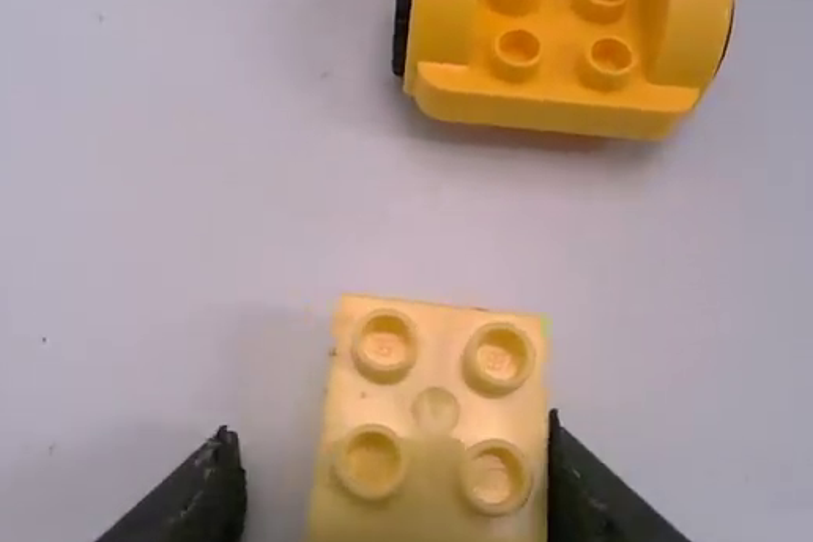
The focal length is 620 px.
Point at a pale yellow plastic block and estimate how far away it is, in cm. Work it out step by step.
Pixel: (429, 495)
Opposite edges: (318, 454), (546, 463)
Apparent size = √((546 - 318)² + (463 - 454)²) = 228 px
Actual size ≈ 3.1 cm
Depth = focal length · actual size / apparent size = 620 · 3.1 / 228 = 8.4 cm
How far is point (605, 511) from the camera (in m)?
0.07
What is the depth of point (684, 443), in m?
0.10
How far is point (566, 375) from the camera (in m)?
0.11
